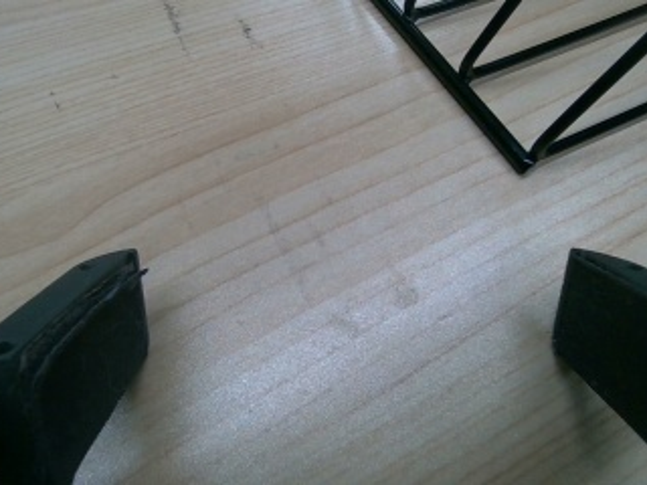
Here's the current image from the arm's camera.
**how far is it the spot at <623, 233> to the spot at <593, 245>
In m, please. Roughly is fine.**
0.01 m.

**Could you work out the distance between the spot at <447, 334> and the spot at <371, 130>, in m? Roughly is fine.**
0.06 m.

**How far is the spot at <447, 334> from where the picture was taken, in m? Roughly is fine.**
0.10 m.

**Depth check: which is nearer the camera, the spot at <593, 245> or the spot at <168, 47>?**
The spot at <593, 245>.

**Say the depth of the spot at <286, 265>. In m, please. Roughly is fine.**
0.11 m.

